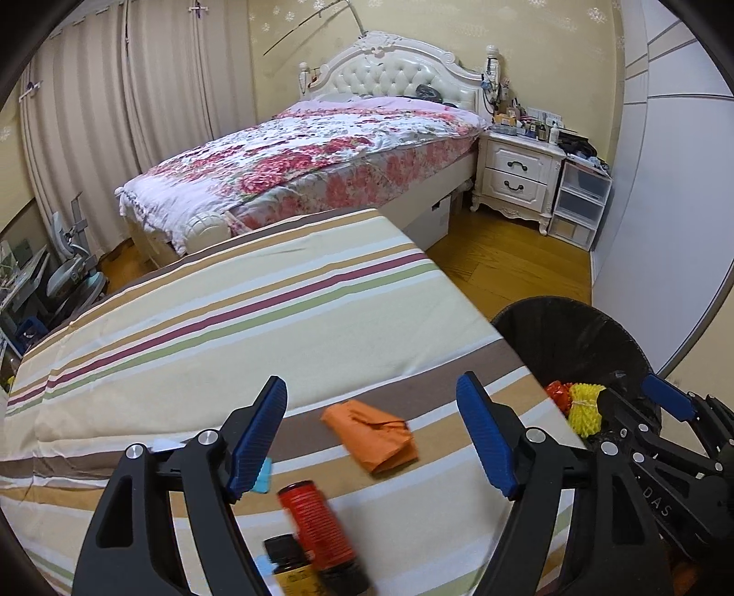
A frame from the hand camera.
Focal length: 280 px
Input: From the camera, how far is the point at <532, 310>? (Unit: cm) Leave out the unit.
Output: 33.8
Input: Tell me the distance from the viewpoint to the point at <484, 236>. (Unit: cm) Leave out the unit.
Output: 148.3
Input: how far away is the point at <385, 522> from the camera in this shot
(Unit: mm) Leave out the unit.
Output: 123
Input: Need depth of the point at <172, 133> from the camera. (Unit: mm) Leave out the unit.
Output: 1738
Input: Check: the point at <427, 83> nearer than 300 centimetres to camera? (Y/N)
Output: Y.
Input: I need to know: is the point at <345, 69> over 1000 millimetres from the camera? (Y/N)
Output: Y.
